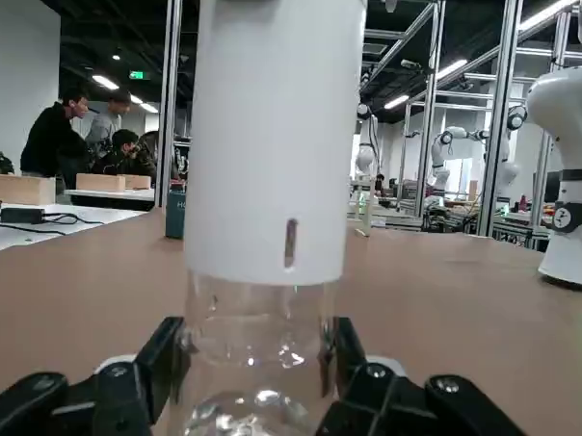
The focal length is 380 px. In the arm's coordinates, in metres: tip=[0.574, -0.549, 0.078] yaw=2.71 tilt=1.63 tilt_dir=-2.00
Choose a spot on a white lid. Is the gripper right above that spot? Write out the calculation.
White lid: pixel (277, 119)
Spot straight below the gripper: below the image
Error right in the image ≈ 0.002 m
Error up in the image ≈ -0.045 m (as if seen from straight overhead; perspective puts the point's pixel above the landing spot)
Image right, in the arm's axes = (cos(yaw), sin(yaw)) = (cos(2.71), sin(2.71)) = (-0.908, 0.418)
Image up, in the arm's axes = (-sin(yaw), cos(yaw)) = (-0.418, -0.908)
Move = error right · image right + error up · image up = 0.002 · (-0.908, 0.418) + (-0.045) · (-0.418, -0.908) = (0.017, 0.042) m
New position = tip + move = (0.574, -0.549) + (0.017, 0.042) = (0.591, -0.507) m
Distance to move = √(0.017² + 0.042²) = 0.045 m
Lined up (within 0.02 m)? 0.045 ≥ 0.02, so no
